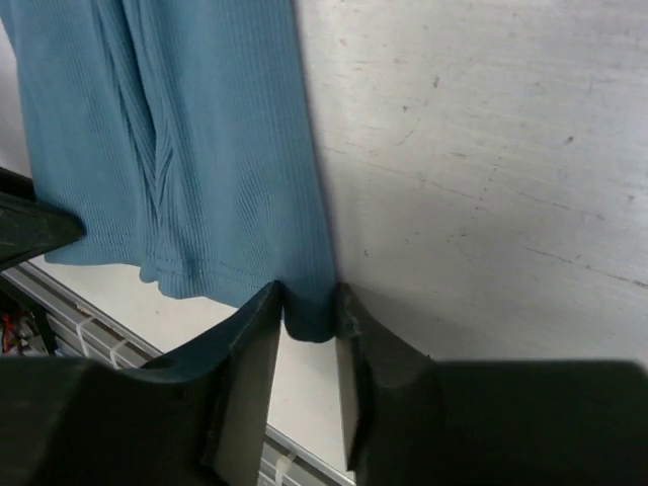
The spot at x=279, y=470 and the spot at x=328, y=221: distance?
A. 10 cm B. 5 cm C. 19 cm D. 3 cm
C
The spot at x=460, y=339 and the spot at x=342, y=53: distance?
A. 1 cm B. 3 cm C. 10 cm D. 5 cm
C
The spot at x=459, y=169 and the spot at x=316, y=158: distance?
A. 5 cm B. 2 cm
A
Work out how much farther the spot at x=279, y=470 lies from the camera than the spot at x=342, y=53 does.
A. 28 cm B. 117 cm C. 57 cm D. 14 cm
D
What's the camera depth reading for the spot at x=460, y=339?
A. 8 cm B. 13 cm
B
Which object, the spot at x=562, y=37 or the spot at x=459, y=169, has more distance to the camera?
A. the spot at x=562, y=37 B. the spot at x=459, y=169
B
